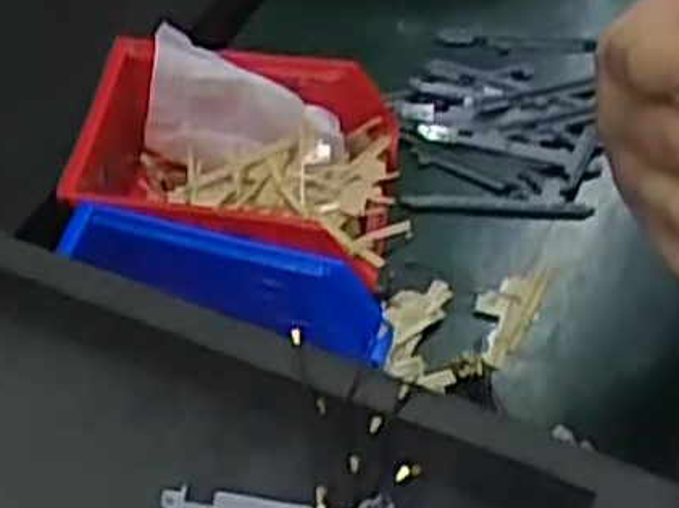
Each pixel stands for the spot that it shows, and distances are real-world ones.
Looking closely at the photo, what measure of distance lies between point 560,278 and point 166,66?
0.209 metres

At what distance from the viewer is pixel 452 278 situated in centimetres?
55.8

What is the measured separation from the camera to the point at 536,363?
52.2 centimetres

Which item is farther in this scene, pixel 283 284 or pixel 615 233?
pixel 615 233

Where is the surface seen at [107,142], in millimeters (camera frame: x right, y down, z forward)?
(-117, -56, 570)

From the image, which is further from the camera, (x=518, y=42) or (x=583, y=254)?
(x=518, y=42)

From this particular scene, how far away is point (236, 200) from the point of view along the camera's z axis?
545mm

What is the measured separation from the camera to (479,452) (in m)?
0.289

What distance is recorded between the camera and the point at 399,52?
2.434 ft

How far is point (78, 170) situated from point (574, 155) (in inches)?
10.09

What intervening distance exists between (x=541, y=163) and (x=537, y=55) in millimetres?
96

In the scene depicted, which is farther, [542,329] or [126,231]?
[542,329]

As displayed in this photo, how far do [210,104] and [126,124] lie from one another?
5.2cm

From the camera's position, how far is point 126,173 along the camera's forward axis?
59.3cm

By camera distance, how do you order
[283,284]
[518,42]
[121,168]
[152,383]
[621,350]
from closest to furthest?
[152,383] < [283,284] < [621,350] < [121,168] < [518,42]

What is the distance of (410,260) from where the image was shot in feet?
1.835

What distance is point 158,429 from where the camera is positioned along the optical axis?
316 millimetres

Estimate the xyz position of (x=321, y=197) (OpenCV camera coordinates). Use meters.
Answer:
(-0.009, -0.026, 0.538)

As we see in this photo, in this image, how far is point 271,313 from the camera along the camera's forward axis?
488mm

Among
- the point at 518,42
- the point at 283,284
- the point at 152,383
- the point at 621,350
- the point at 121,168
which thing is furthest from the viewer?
the point at 518,42

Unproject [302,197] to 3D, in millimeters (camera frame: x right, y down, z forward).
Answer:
(-18, -26, 537)

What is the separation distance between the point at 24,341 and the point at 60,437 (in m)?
0.035

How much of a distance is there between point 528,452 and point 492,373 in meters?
0.230
